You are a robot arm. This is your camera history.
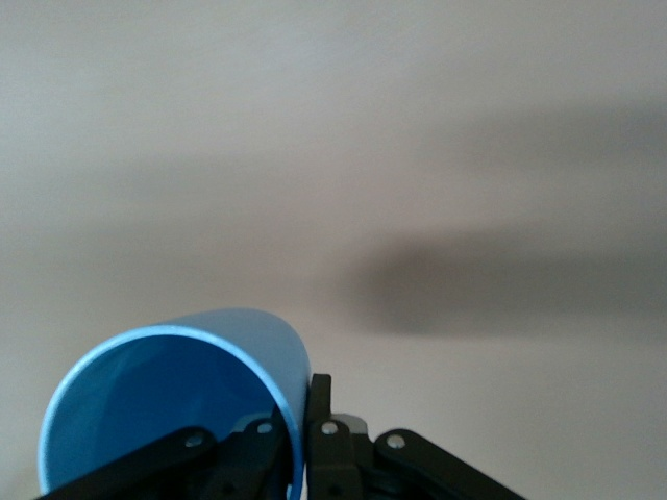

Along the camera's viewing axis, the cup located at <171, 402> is 17.1 centimeters out.
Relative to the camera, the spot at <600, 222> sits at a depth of 23.4 centimeters.
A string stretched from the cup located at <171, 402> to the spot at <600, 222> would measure 24.8 centimeters.
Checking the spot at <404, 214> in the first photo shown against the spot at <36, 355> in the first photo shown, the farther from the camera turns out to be the spot at <36, 355> in the first photo shown.
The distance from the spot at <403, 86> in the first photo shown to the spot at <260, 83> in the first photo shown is 9.3 centimeters.
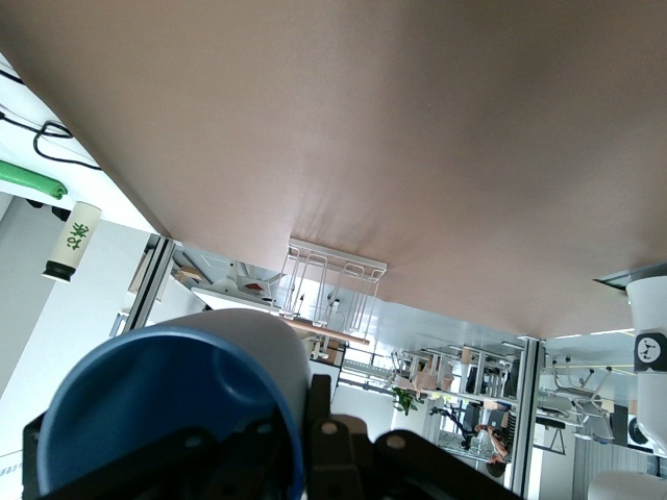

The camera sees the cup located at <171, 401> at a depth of 17.9 centimeters.
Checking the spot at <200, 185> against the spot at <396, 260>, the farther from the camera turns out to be the spot at <396, 260>.
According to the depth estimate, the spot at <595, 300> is 79.2 centimeters from the camera.
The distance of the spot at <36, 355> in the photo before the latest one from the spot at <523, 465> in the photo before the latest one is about 51.7 centimeters.
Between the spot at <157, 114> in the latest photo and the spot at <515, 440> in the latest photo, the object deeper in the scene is the spot at <515, 440> in the latest photo.
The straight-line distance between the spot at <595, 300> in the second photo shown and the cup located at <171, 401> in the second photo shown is 84.9 centimeters.
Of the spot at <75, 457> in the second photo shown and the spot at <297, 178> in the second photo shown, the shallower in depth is the spot at <75, 457> in the second photo shown.
